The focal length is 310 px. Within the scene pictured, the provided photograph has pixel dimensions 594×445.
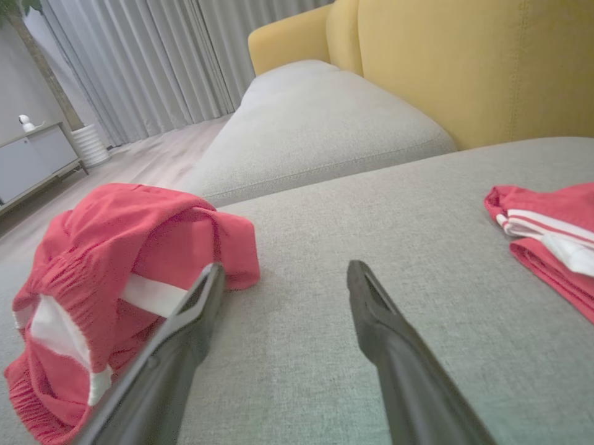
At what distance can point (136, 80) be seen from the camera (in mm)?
3350

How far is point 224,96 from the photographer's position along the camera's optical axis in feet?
11.26

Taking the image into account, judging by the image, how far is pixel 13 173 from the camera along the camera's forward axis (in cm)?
198.6

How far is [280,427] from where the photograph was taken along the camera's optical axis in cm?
14.2

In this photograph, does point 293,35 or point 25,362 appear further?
point 293,35

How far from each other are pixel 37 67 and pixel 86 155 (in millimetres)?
933

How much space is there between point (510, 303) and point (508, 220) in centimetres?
6.7

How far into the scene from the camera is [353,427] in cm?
13.6

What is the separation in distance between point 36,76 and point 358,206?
3.73 meters

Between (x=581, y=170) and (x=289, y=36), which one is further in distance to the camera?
(x=289, y=36)

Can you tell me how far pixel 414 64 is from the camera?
30.55 inches

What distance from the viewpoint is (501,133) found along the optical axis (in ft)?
1.66

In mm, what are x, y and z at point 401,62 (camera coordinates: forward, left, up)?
(871, -282, 434)

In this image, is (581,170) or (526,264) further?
(581,170)

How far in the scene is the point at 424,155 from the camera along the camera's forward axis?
54.0cm

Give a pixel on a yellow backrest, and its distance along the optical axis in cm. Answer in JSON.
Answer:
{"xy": [503, 67], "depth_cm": 46.8}

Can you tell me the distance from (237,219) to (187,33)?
3664 millimetres

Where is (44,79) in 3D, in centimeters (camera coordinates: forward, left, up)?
(282.2, 241.1, 137.5)
